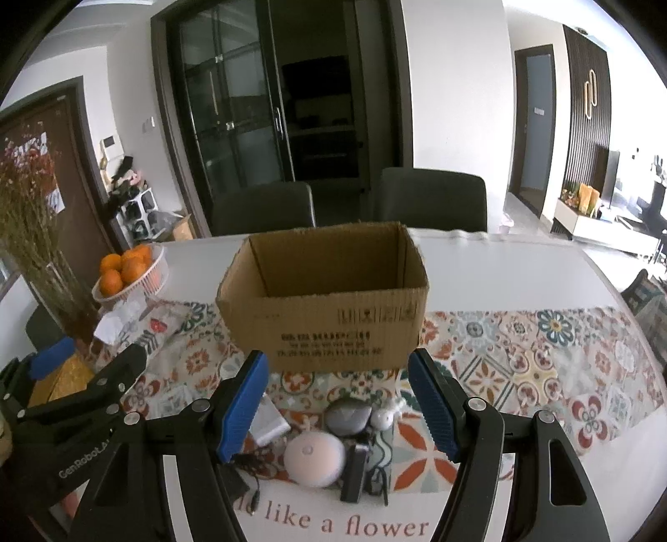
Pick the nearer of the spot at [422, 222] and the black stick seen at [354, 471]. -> the black stick seen at [354, 471]
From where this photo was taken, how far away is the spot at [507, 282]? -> 17.8 inches
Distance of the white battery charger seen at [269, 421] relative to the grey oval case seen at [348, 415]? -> 3.8 inches
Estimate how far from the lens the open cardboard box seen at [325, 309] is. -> 10.3 inches
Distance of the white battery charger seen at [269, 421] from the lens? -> 10.9 inches
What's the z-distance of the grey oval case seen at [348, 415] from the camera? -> 10.8 inches
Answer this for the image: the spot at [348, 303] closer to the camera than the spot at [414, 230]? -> yes
